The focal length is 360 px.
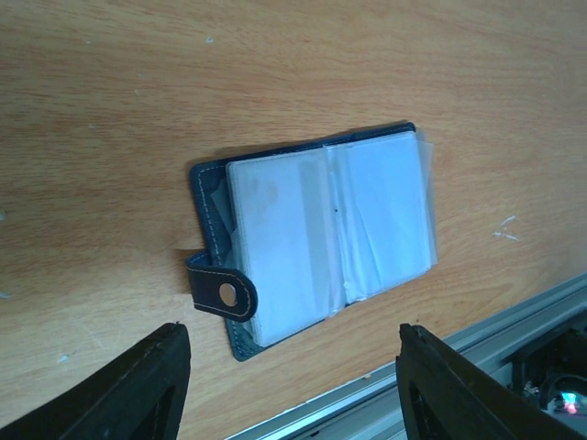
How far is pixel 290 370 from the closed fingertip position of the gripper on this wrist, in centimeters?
12.3

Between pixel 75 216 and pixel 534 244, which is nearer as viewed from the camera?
pixel 75 216

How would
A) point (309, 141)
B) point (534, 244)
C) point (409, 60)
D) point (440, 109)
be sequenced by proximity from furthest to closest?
1. point (534, 244)
2. point (440, 109)
3. point (409, 60)
4. point (309, 141)

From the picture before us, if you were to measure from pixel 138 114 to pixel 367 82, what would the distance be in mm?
139

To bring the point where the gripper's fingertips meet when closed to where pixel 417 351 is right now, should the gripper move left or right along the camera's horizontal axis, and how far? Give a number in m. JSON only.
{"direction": "right", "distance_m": 0.030}

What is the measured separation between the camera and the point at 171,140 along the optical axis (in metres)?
0.162

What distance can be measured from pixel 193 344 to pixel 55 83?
0.126 meters

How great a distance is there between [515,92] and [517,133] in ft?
0.121

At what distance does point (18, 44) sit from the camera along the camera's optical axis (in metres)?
0.130

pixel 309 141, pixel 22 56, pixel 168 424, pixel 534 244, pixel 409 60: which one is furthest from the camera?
pixel 534 244

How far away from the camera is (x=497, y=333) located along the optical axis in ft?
1.090

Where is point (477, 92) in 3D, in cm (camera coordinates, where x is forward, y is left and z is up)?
(28.9, -15.2, 10.2)

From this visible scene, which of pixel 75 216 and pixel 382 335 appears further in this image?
pixel 382 335

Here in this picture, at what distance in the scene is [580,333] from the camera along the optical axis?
0.389 metres

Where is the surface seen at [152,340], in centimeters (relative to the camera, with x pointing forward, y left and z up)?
(8.2, 3.1, -2.8)

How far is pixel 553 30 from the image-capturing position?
0.354m

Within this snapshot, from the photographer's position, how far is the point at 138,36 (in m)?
0.152

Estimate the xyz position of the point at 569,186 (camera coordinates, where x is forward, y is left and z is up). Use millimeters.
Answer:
(396, -311, 34)

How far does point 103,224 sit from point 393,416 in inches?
9.15

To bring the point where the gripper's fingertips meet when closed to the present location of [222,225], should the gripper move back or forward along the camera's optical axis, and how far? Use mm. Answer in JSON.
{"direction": "forward", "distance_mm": 76}

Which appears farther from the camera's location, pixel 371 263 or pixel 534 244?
pixel 534 244

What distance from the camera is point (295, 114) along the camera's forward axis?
196mm

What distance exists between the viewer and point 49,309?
14.0 cm

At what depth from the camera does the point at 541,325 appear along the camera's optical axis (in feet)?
1.236

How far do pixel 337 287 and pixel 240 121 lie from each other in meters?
0.106

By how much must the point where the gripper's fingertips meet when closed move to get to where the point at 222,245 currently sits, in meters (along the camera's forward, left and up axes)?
(0.077, 0.033, 0.021)
